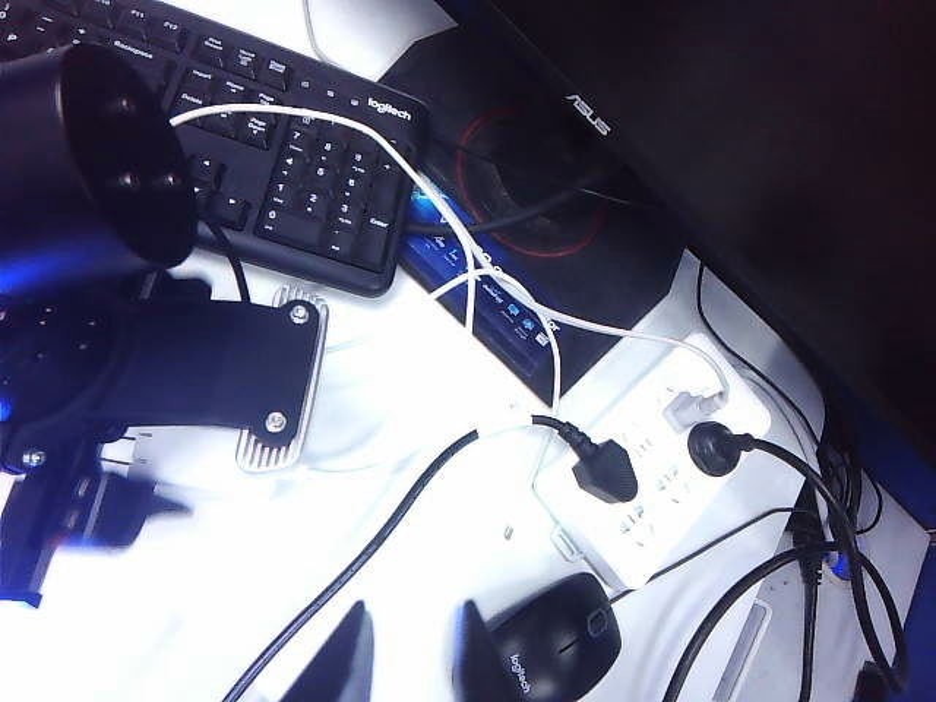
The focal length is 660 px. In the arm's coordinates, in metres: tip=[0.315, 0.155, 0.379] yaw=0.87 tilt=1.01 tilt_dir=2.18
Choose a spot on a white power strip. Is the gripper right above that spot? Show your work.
White power strip: pixel (658, 468)
Going straight down, the gripper lands at: (239, 624)
Gap right in the picture ≈ 0.244 m
Gap up in the picture ≈ 0.101 m
Picture right, in the arm's axes = (cos(yaw), sin(yaw)) = (cos(0.87), sin(0.87)) = (0.645, 0.764)
Picture up, in the arm's axes = (-sin(yaw), cos(yaw)) = (-0.764, 0.645)
Move = gap right × picture right + gap up × picture up = 0.244 × (0.645, 0.764) + 0.101 × (-0.764, 0.645) = (0.080, 0.252) m
New position = tip + move = (0.315, 0.155) + (0.080, 0.252) = (0.395, 0.407) m
Length of the move = √(0.080² + 0.252²) = 0.264 m
Lined up (within 0.02 m)? 0.264 ≥ 0.02, so no
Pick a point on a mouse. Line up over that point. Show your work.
Mouse: pixel (549, 644)
Going straight down, the gripper lands at: (239, 624)
Gap right in the picture ≈ 0.163 m
Gap up in the picture ≈ -0.005 m
Picture right, in the arm's axes = (cos(yaw), sin(yaw)) = (cos(0.87), sin(0.87)) = (0.645, 0.764)
Picture up, in the arm's axes = (-sin(yaw), cos(yaw)) = (-0.764, 0.645)
Move = gap right × picture right + gap up × picture up = 0.163 × (0.645, 0.764) + (-0.005) × (-0.764, 0.645) = (0.109, 0.121) m
New position = tip + move = (0.315, 0.155) + (0.109, 0.121) = (0.424, 0.276) m
Length of the move = √(0.109² + 0.121²) = 0.163 m
Already lined up (within 0.02 m)? 0.163 ≥ 0.02, so no
